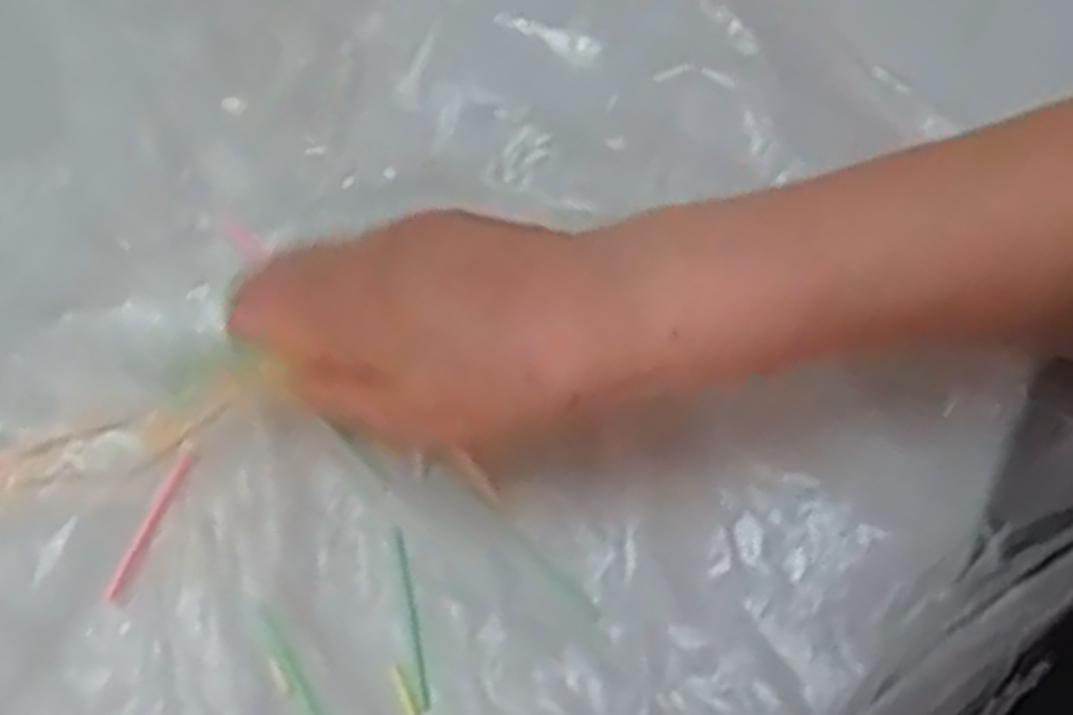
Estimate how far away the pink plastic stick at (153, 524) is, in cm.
42.7
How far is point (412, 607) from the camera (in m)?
0.415
